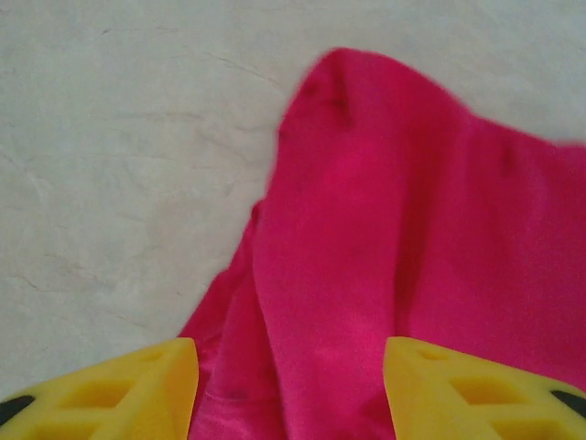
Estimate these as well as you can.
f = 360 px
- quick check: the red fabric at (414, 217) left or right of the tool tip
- Right.
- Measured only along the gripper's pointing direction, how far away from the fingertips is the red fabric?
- ~0.128 m.
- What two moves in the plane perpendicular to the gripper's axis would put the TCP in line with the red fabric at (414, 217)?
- Right 0.076 m, down 0.021 m.
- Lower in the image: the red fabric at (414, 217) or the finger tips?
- The finger tips.
